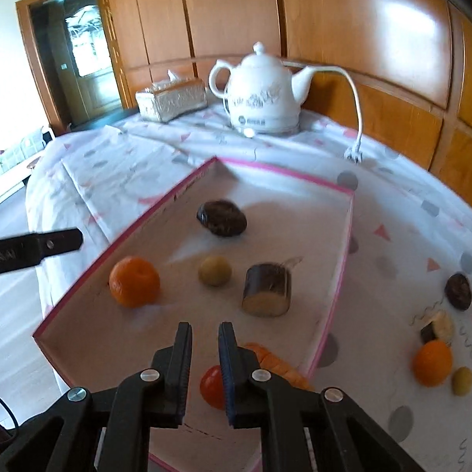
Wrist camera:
> Tell me the width of the small yellow ball seen at (214, 270) in the real world. (in cm) Return JSON.
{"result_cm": 2.7}
> Please report the distance between the lens and the round orange seen at (134, 282). (in cm) Return JSON.
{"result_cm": 17.3}
> Of the flat box seen at (330, 303) and the red round fruit seen at (212, 386), which sits deeper in the scene? Return JSON.
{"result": "flat box"}
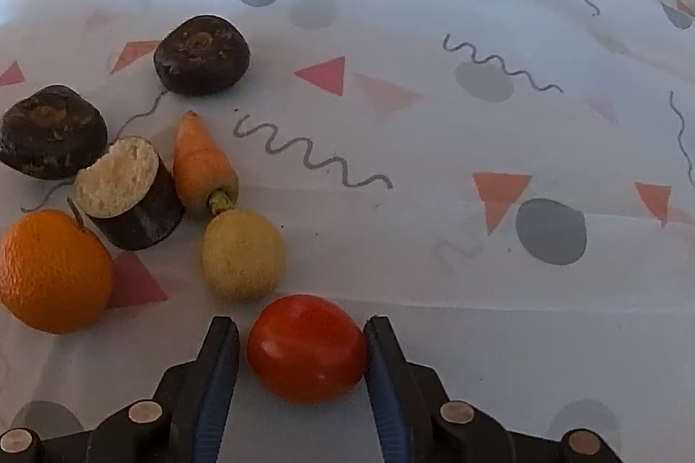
> Tell me the width of the tomato seen at (307, 347) in the real world. (in cm) Return JSON.
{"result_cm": 3.1}
> Please report the distance between the lens and the tomato seen at (307, 347). (in cm) Return JSON.
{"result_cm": 10.4}
